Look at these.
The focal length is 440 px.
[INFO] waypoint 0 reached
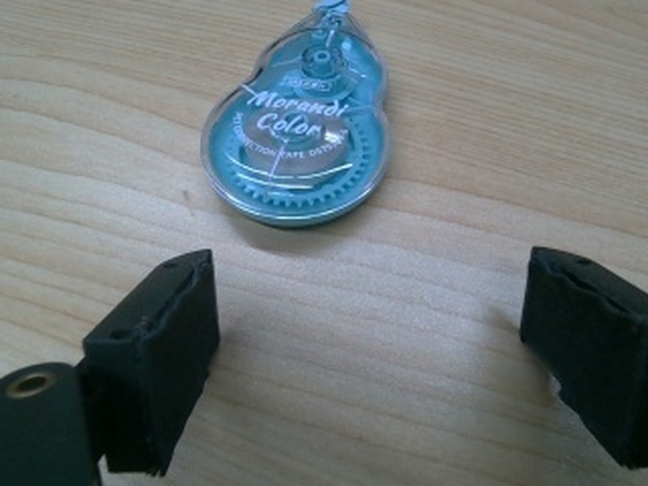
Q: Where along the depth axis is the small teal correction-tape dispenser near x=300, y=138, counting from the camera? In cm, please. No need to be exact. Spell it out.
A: twelve centimetres
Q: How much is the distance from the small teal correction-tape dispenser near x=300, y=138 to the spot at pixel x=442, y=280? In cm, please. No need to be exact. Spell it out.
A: five centimetres
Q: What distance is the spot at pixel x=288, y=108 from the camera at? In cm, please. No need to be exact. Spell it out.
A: twelve centimetres
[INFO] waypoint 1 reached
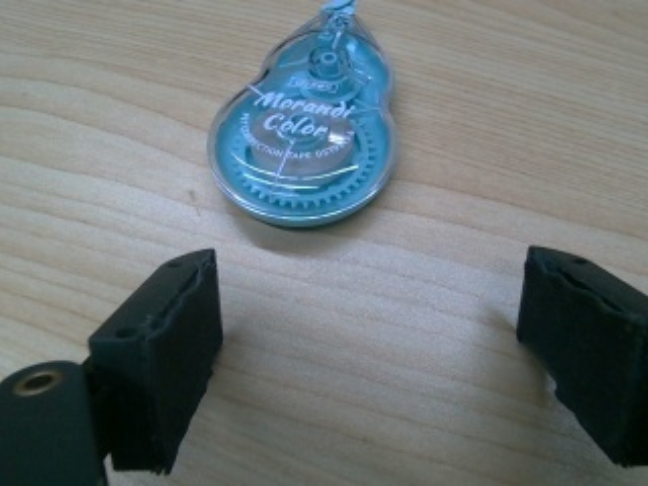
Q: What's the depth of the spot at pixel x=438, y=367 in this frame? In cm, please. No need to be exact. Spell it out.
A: ten centimetres
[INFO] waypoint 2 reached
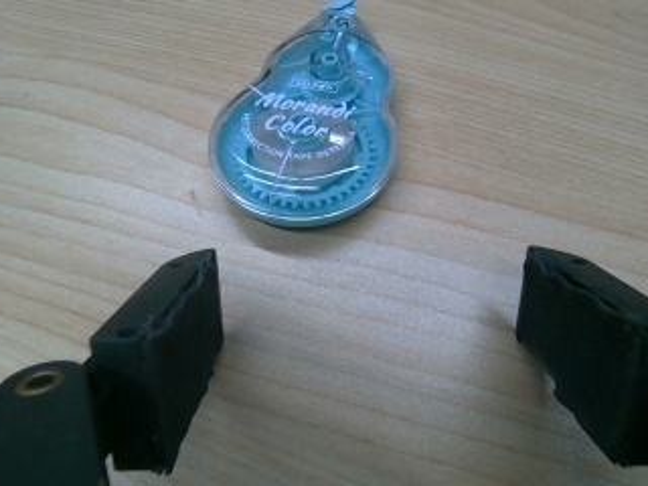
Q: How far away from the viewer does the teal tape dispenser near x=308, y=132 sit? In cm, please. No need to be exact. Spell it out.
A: twelve centimetres
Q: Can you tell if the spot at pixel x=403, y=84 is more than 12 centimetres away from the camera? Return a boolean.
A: true
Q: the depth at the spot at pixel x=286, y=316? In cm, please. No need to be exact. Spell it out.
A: eleven centimetres
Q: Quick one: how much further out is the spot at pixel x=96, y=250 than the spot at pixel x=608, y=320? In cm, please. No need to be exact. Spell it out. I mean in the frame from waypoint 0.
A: five centimetres
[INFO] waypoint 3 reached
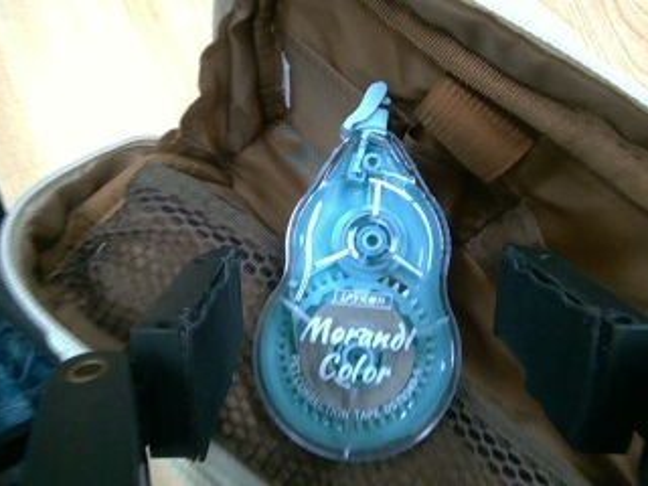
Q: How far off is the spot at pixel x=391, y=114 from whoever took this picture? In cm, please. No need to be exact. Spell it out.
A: eleven centimetres
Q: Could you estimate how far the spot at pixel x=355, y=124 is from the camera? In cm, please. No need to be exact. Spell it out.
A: nine centimetres
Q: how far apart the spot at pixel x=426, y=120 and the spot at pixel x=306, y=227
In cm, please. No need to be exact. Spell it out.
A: four centimetres
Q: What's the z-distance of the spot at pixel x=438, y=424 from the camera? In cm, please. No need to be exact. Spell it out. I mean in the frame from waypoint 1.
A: ten centimetres
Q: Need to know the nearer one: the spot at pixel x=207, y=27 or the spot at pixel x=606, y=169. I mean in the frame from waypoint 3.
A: the spot at pixel x=606, y=169
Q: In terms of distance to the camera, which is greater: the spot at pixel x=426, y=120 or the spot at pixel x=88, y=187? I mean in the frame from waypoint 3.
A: the spot at pixel x=88, y=187
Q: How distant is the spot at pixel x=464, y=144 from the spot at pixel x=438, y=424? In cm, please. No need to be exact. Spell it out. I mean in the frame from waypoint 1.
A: eight centimetres
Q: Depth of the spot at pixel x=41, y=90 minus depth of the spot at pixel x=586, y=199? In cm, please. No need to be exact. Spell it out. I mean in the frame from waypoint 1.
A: three centimetres
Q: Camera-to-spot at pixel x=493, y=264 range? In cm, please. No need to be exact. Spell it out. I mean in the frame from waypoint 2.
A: twelve centimetres
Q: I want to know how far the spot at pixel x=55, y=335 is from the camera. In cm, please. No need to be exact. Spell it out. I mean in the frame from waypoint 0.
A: eleven centimetres
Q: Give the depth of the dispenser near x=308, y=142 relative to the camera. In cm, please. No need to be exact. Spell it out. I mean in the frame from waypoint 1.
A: twelve centimetres
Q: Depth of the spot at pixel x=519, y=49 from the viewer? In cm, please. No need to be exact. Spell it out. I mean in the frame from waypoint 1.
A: sixteen centimetres
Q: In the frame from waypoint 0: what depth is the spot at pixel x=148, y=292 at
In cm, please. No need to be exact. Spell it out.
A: seven centimetres
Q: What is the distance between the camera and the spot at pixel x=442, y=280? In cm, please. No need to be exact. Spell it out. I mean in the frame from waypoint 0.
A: eleven centimetres
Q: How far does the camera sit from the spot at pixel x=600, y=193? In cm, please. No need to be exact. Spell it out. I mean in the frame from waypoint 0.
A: thirteen centimetres
